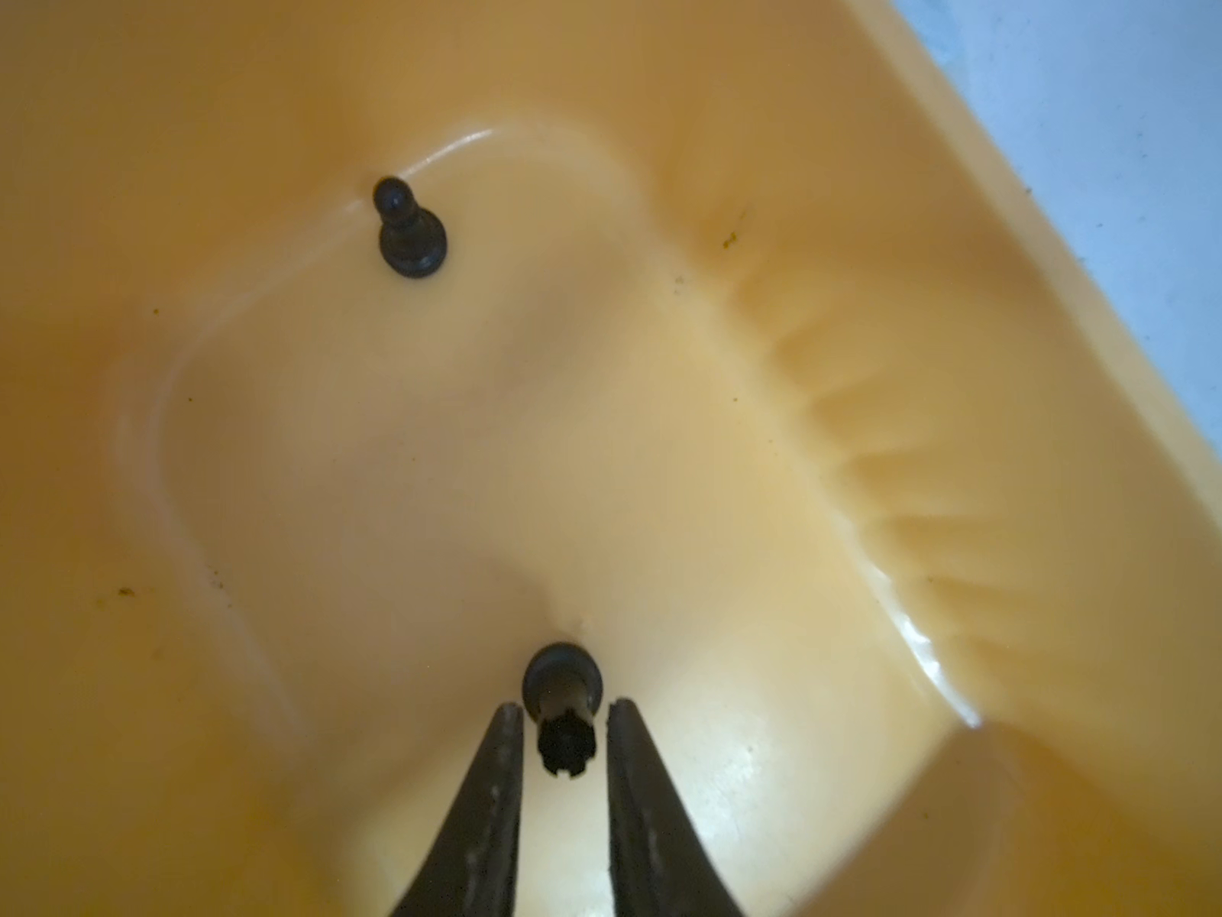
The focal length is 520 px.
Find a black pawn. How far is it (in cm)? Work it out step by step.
Pixel: (411, 237)
Opposite edges: (405, 183), (417, 277)
Span in pixels = √((417 - 405)² + (277 - 183)²) = 95 px
True span ≈ 2.2 cm
Distance = focal length · true span / span in pixels = 520 · 2.2 / 95 = 12.0 cm
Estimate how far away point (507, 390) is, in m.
0.12
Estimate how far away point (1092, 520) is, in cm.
8.0
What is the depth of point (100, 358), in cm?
10.9
